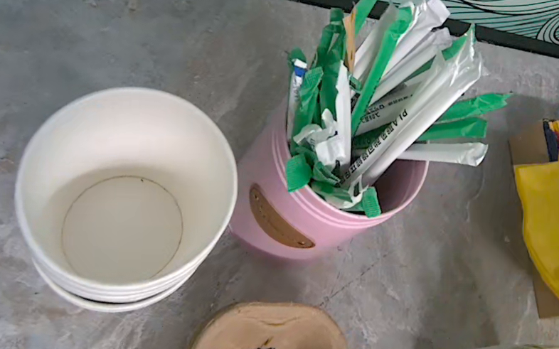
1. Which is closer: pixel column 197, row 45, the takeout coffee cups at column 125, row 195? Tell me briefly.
The takeout coffee cups at column 125, row 195, it seems.
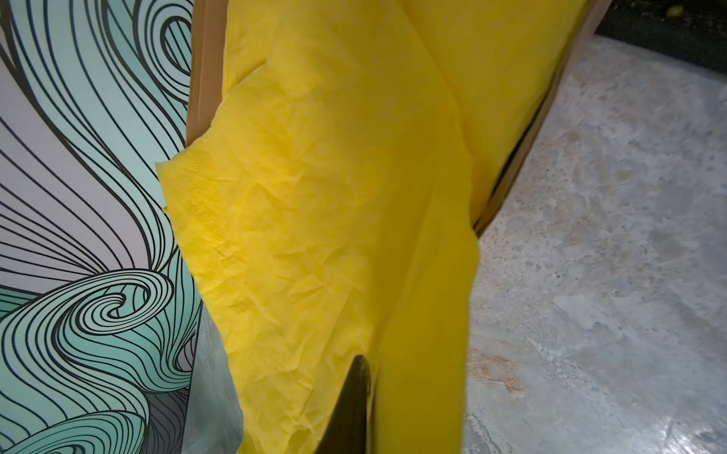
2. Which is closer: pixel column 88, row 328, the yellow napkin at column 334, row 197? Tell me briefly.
The yellow napkin at column 334, row 197, it seems.
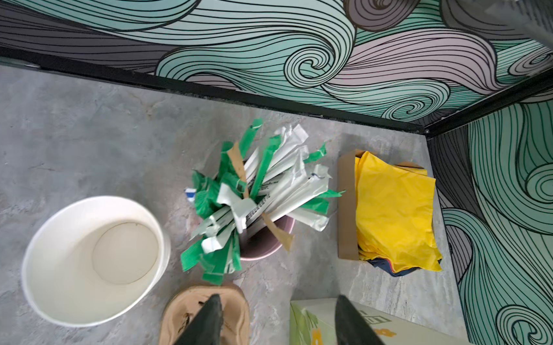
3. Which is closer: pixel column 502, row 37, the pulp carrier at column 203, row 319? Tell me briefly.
The pulp carrier at column 203, row 319, it seems.
